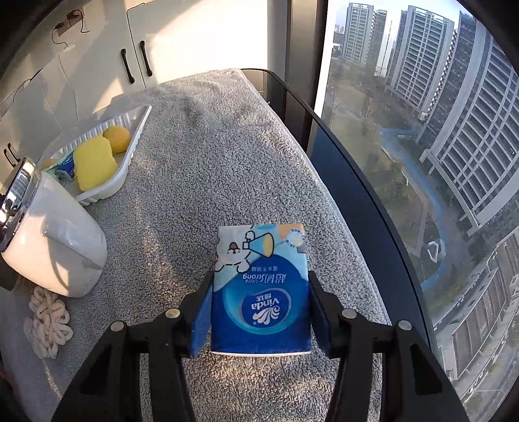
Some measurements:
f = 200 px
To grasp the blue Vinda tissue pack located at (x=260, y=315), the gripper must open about 0.049 m.
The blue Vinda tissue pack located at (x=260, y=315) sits 0.089 m from the camera.
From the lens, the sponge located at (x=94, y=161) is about 0.165 m away.
